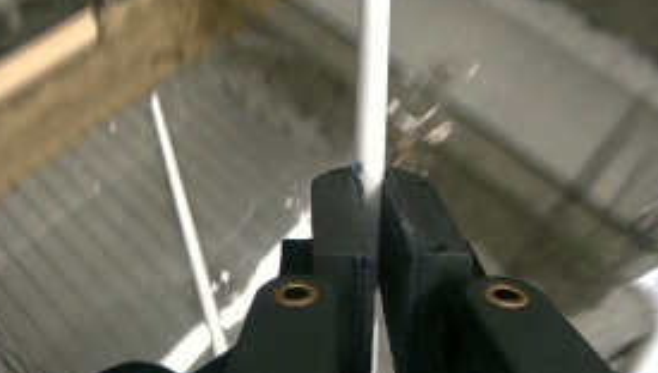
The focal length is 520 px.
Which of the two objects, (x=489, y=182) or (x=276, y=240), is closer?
(x=489, y=182)

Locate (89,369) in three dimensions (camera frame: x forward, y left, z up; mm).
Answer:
(214, 99, -76)

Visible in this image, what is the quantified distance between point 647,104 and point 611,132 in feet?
0.115

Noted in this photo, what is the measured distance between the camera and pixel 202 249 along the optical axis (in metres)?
0.241

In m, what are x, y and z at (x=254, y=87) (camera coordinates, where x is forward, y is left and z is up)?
(0.286, 0.041, 0.055)

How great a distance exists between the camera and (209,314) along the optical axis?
0.227m

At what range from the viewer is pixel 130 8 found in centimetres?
25.6

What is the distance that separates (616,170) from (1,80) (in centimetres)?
31.0

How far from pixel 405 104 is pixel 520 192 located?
0.053 metres

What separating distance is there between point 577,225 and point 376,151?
124 mm

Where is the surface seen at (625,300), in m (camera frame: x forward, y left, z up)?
(0.245, -0.139, -0.053)

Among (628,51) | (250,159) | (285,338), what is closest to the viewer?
(285,338)

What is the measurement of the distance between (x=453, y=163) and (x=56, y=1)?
186mm

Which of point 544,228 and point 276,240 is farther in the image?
point 276,240

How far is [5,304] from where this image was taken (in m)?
0.224

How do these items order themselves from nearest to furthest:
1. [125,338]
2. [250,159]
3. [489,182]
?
1. [489,182]
2. [125,338]
3. [250,159]

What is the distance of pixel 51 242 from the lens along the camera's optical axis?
0.239m

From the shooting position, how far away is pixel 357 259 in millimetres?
79

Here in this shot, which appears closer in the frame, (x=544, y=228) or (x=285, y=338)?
(x=285, y=338)

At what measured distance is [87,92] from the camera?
26.4 centimetres

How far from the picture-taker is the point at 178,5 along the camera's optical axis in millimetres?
272

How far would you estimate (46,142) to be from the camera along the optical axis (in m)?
0.258

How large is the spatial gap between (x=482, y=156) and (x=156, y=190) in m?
0.155
